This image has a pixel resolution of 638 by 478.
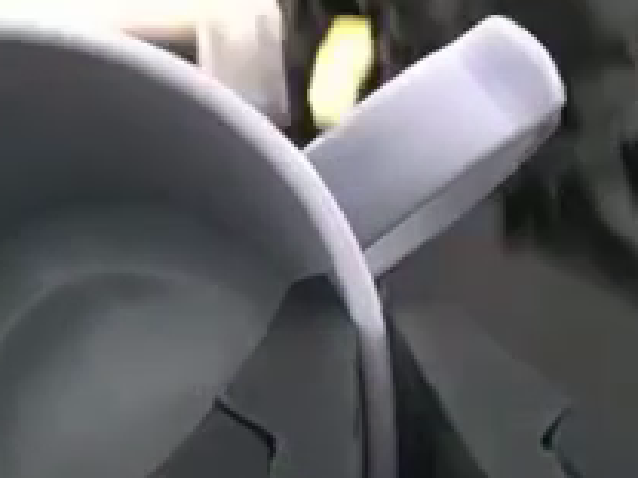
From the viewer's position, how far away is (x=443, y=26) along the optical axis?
0.381m

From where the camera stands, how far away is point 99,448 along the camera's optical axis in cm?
16.9

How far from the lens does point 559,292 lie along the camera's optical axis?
554 mm

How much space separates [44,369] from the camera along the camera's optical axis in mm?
171

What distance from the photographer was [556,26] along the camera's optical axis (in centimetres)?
35.1

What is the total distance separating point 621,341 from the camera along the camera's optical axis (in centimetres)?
53.8

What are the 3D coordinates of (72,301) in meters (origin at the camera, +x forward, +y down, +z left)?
(0.172, 0.011, 0.043)

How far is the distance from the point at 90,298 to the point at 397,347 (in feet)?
0.309

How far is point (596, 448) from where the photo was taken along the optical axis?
7.0 cm

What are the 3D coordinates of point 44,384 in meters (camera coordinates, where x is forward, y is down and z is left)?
(0.171, 0.025, 0.047)

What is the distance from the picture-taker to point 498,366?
8.4 cm

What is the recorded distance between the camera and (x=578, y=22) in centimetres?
34.5

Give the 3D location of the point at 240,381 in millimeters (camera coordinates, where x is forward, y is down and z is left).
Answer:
(81, 11, 6)
